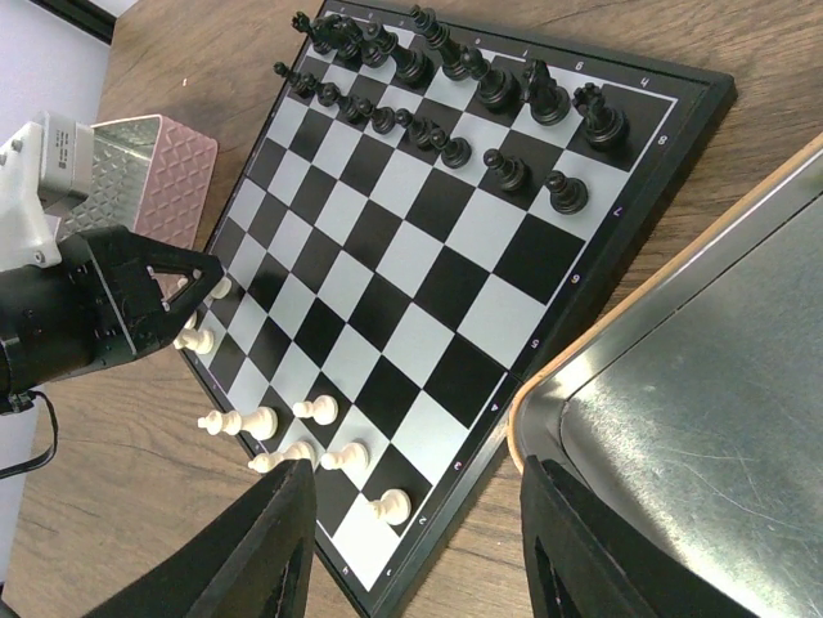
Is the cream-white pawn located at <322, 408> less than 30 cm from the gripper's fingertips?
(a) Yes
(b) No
a
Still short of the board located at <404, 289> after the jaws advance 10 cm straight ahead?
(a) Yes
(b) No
a
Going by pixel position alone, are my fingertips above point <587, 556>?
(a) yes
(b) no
a
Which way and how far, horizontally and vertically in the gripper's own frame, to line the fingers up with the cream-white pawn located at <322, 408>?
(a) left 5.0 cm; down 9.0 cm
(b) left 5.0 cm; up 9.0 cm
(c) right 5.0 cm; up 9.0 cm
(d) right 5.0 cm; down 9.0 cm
a
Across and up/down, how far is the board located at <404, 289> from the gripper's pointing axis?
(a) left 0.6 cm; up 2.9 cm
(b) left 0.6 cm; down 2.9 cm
b
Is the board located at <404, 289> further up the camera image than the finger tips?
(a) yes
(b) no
a
